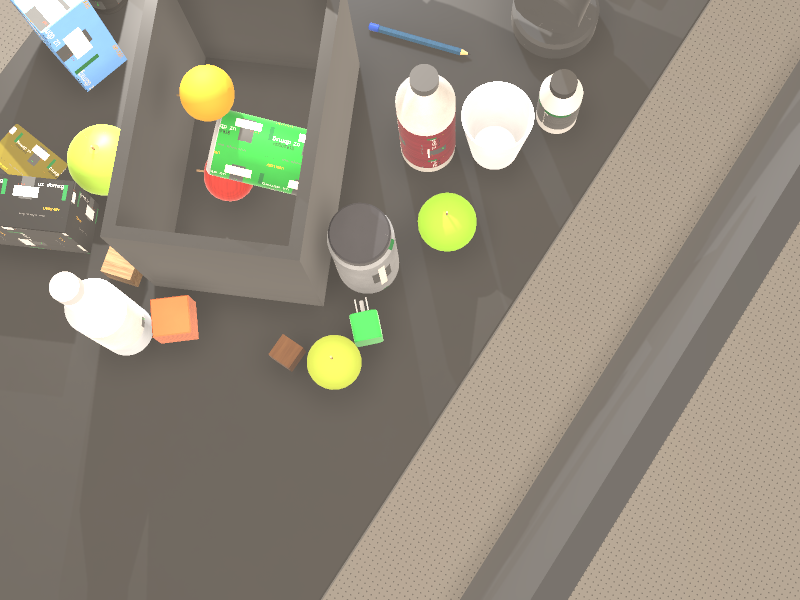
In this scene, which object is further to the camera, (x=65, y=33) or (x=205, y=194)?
(x=205, y=194)

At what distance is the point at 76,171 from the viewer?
135.0 cm

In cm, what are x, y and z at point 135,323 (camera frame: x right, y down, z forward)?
(-28.9, 2.6, 129.8)

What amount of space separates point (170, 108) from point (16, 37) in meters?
1.280

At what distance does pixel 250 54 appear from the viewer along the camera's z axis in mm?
1410

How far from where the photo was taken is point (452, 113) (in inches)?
49.59

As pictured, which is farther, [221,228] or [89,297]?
[221,228]

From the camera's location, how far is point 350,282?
4.352 ft

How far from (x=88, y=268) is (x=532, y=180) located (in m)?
0.531

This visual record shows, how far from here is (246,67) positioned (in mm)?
1432

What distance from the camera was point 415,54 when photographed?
4.690 feet

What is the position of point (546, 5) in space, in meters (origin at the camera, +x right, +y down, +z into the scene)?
(0.162, -0.325, 1.308)

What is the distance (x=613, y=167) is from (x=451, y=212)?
3.517ft

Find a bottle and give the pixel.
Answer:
(426, 119)

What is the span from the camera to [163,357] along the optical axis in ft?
4.480

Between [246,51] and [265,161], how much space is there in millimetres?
192

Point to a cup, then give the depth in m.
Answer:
[497,123], 1.396 m

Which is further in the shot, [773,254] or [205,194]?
[205,194]

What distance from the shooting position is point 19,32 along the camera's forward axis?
243.3 cm
